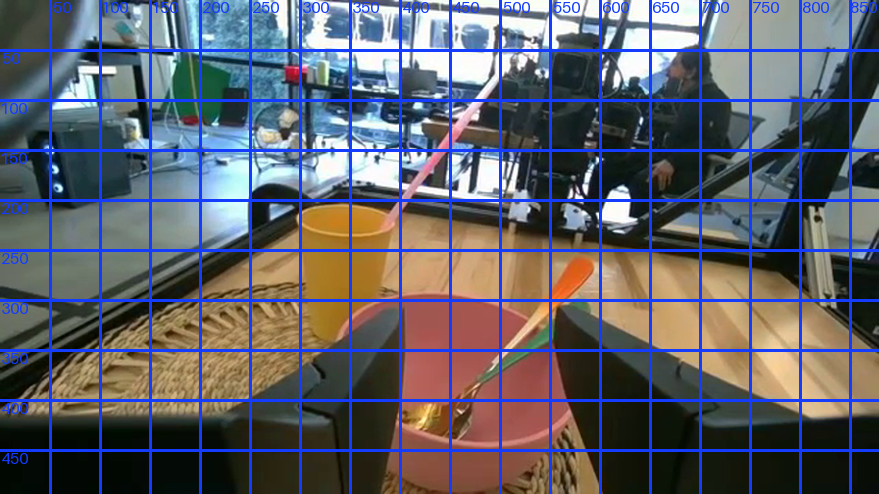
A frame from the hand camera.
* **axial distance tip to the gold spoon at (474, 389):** 14 cm.
